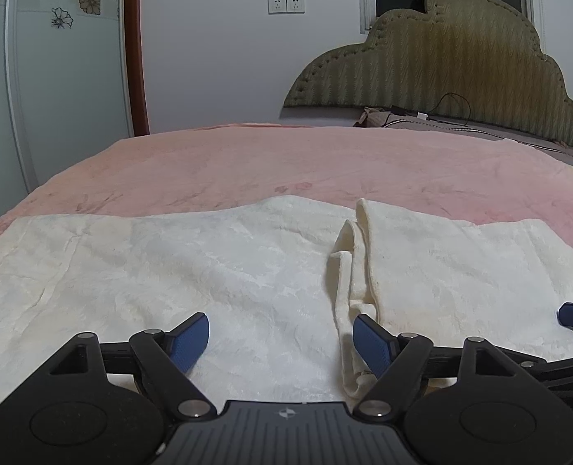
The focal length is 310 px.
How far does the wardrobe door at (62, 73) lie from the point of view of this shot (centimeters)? Approx. 81.7 cm
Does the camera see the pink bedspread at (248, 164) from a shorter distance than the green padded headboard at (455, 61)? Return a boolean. True
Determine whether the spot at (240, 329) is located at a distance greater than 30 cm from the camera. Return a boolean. False
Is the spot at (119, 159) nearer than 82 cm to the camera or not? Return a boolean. True
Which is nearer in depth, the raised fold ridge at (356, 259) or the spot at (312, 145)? The raised fold ridge at (356, 259)
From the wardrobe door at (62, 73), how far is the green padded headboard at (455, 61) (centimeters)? Approx. 178.1 cm
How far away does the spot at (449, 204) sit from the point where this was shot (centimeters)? Approx. 33.1 cm
